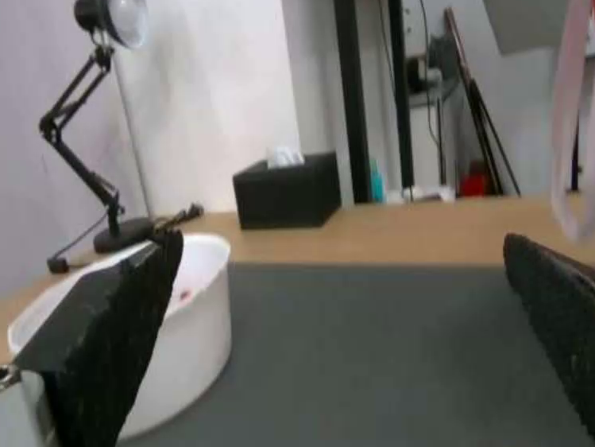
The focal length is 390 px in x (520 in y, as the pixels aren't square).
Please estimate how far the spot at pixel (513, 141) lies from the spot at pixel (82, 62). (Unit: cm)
~266.6 centimeters
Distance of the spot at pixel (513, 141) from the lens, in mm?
~2699 millimeters
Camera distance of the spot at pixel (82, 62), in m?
~1.065 meters
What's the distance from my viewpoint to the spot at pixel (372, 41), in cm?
~123.8 centimeters
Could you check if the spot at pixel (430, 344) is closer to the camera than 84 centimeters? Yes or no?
yes
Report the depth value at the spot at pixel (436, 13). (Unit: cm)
~271.9 centimeters
